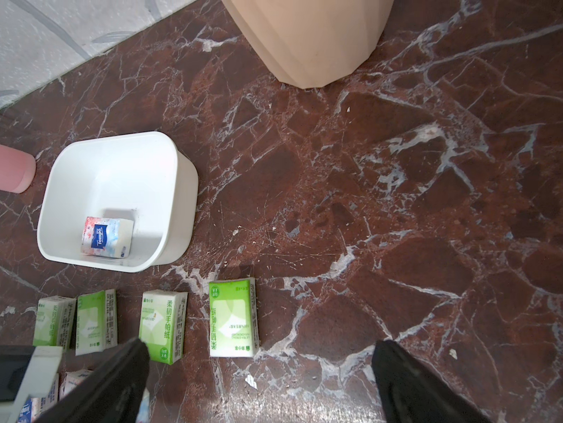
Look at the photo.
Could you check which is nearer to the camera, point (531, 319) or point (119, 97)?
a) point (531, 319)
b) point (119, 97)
a
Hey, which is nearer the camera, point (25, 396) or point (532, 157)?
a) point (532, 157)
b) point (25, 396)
b
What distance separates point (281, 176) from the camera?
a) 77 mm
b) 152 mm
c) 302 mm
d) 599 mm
c
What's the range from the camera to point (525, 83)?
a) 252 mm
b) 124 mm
a
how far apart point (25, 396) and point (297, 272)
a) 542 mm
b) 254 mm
b
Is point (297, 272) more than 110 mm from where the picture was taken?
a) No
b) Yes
b
